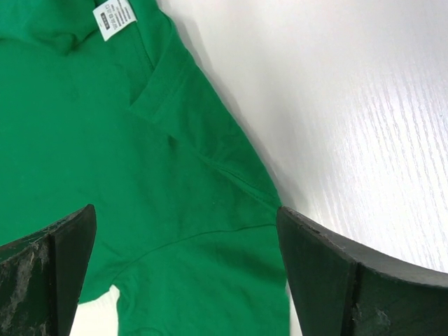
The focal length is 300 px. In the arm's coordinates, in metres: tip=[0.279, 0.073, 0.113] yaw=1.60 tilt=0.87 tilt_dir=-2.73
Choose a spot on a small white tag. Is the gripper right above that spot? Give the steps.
Small white tag: pixel (113, 13)
Where the gripper would land: (237, 187)
Gap right in the image ≈ -0.104 m
Gap up in the image ≈ 0.143 m
Image right, in the arm's axes = (cos(yaw), sin(yaw)) = (cos(1.60), sin(1.60)) = (-0.029, 1.000)
Image up, in the arm's axes = (-sin(yaw), cos(yaw)) = (-1.000, -0.029)
Move = gap right × image right + gap up × image up = -0.104 × (-0.029, 1.000) + 0.143 × (-1.000, -0.029) = (-0.140, -0.108) m
Goal = tip + move = (0.279, 0.073) + (-0.140, -0.108) = (0.139, -0.035) m
Length of the move = √((-0.140)² + (-0.108)²) = 0.177 m
Lined up (within 0.02 m)? 0.177 ≥ 0.02, so no
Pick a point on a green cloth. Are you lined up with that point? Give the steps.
Green cloth: pixel (56, 120)
Where the gripper would land: (237, 187)
Gap right in the image ≈ -0.186 m
Gap up in the image ≈ 0.056 m
Image right, in the arm's axes = (cos(yaw), sin(yaw)) = (cos(1.60), sin(1.60)) = (-0.029, 1.000)
Image up, in the arm's axes = (-sin(yaw), cos(yaw)) = (-1.000, -0.029)
Move = gap right × image right + gap up × image up = -0.186 × (-0.029, 1.000) + 0.056 × (-1.000, -0.029) = (-0.051, -0.188) m
Goal = tip + move = (0.279, 0.073) + (-0.051, -0.188) = (0.228, -0.115) m
Length of the move = √((-0.051)² + (-0.188)²) = 0.195 m
Lined up (within 0.02 m)? 0.195 ≥ 0.02, so no
